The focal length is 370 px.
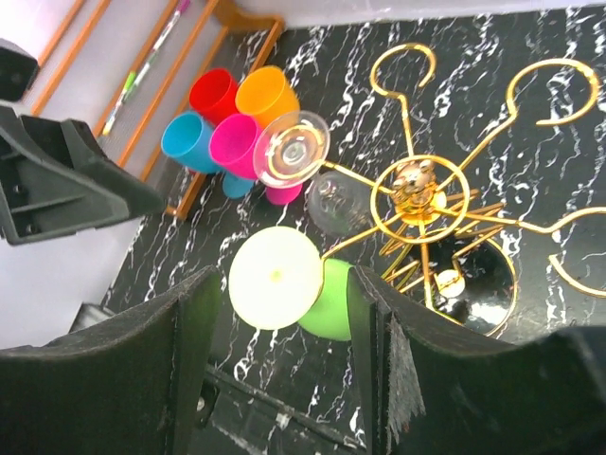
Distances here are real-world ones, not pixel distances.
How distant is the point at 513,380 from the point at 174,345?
7.5 centimetres

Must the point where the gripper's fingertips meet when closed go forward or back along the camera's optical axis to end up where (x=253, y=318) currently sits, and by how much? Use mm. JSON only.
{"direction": "forward", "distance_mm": 115}

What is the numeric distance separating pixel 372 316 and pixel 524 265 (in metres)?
0.46

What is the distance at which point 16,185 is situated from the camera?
264 millimetres

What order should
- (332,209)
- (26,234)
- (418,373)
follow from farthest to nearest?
(332,209) > (26,234) > (418,373)

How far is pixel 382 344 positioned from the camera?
0.307ft

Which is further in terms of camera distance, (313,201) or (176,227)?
(176,227)

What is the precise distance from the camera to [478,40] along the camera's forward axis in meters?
0.61

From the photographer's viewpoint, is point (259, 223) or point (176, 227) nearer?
point (259, 223)

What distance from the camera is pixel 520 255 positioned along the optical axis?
48.2 cm

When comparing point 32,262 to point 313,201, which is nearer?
point 313,201

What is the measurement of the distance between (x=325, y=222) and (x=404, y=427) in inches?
12.68

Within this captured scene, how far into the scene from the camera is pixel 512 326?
0.46 m

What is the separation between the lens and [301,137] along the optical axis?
0.995 feet

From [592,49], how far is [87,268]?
975mm

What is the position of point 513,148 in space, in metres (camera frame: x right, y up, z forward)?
(0.301, 0.119, 0.530)

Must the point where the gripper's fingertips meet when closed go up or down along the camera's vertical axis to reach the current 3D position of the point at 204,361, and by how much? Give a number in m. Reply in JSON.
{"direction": "down", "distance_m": 0.027}

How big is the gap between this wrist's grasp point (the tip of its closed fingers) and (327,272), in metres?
0.19

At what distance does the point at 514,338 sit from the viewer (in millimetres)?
455

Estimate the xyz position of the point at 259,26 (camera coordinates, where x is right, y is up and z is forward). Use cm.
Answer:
(-10.0, 46.8, 84.6)

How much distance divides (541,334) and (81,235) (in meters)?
0.82

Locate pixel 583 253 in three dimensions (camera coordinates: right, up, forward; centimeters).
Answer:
(34.5, -2.8, 45.4)

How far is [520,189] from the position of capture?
1.668ft

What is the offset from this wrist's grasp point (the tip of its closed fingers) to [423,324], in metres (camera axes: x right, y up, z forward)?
(0.035, -0.005, -0.065)

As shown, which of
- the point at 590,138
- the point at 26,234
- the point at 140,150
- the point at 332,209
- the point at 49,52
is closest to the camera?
the point at 26,234

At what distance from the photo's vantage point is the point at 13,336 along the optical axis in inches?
27.54

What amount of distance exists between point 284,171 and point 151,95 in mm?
576
